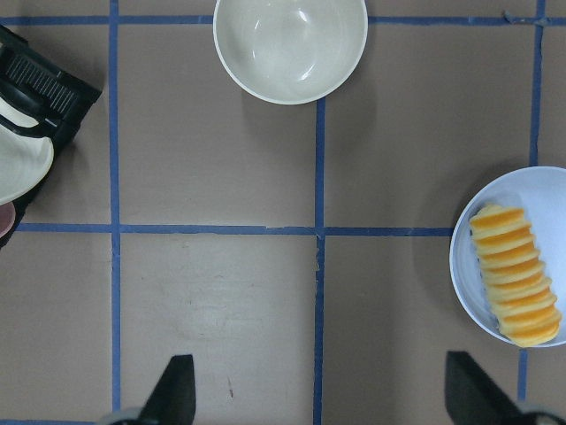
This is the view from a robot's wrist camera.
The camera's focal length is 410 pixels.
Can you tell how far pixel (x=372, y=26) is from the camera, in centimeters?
It's about 46.8 cm away.

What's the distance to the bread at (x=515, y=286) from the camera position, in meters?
That's 0.432 m.

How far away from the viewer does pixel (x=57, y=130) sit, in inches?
The camera is 18.0 in from pixel (x=57, y=130).

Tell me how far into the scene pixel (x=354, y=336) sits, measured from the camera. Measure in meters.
Approximately 0.485 m.

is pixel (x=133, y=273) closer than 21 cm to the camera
No.

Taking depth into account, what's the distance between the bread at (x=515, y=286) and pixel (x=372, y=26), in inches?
It's about 12.8 in.

